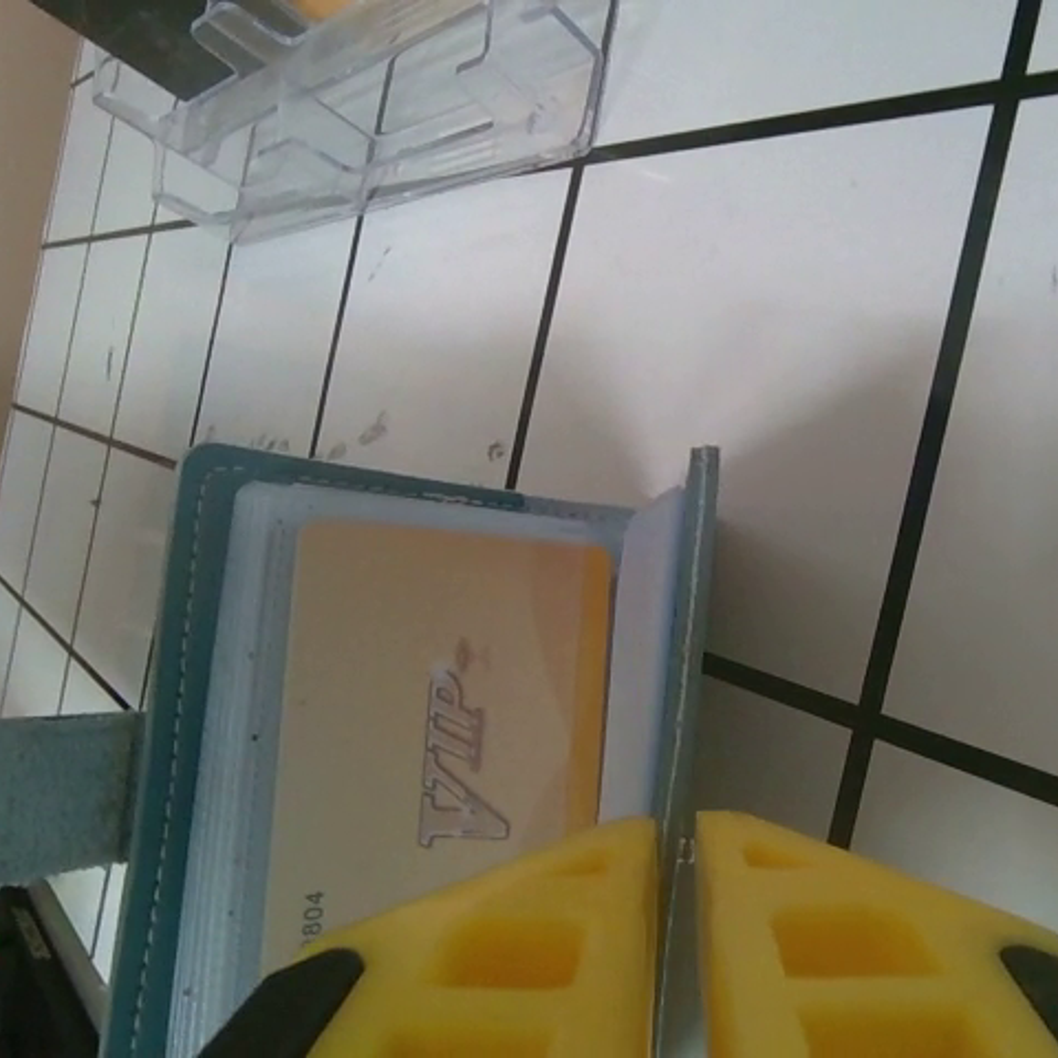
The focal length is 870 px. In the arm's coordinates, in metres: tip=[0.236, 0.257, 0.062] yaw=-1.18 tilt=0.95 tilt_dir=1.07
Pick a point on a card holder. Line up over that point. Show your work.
Card holder: pixel (219, 662)
Where the gripper would land: (902, 820)
Error right in the image: about -0.044 m
Error up in the image: about 0.022 m
Image right, in the arm's axes = (cos(yaw), sin(yaw)) = (cos(-1.18), sin(-1.18)) = (0.381, -0.925)
Image up, in the arm's axes = (-sin(yaw), cos(yaw)) = (0.925, 0.381)
Move = error right * image right + error up * image up = -0.044 * (0.381, -0.925) + 0.022 * (0.925, 0.381) = (0.004, 0.049) m
New position = tip + move = (0.236, 0.257) + (0.004, 0.049) = (0.240, 0.306) m
Distance to move = sqrt(0.004^2 + 0.049^2) = 0.049 m
Lined up before moving (within 0.02 m)? 0.049 >= 0.02, so no
